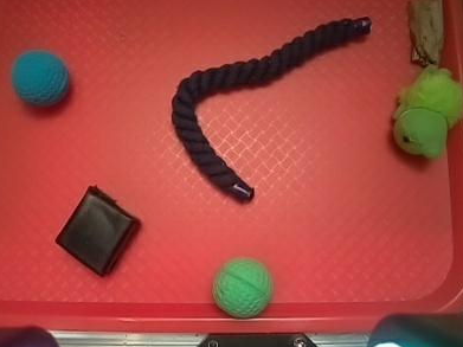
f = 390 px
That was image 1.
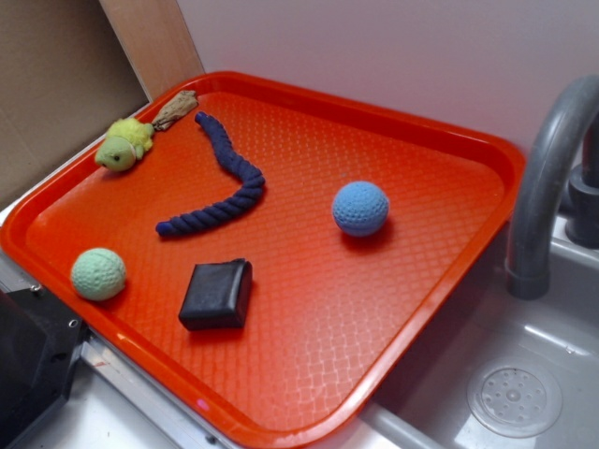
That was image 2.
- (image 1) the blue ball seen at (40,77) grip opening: 0.039 metres
